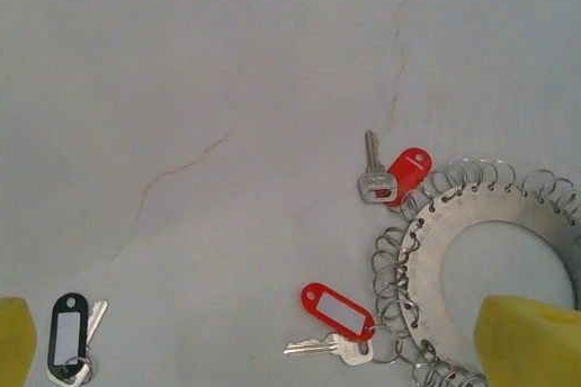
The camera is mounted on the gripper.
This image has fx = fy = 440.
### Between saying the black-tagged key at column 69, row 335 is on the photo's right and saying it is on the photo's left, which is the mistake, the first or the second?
the first

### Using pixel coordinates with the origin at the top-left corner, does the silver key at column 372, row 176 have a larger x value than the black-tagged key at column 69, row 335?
yes

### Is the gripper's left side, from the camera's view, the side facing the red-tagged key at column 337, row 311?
no

